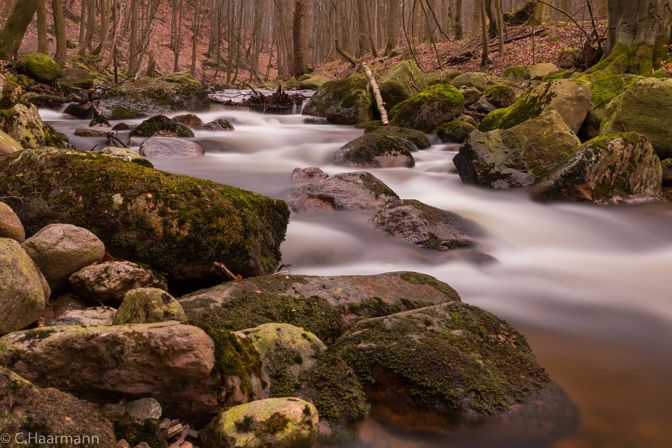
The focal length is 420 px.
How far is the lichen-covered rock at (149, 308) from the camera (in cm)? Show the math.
Edges: (113, 319), (186, 315)
True span ≈ 34.1 cm
Span in the image = √((186 - 113)² + (319 - 315)²) = 73 px
Distance from the camera = focal length · true span / span in the image = 420 · 34.1 / 73 = 196.2 cm
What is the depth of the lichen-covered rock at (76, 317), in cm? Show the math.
Edges: (45, 323), (113, 319)
True span ≈ 35.1 cm
Span in the image = √((113 - 45)² + (323 - 319)²) = 68 px
Distance from the camera = focal length · true span / span in the image = 420 · 35.1 / 68 = 216.8 cm
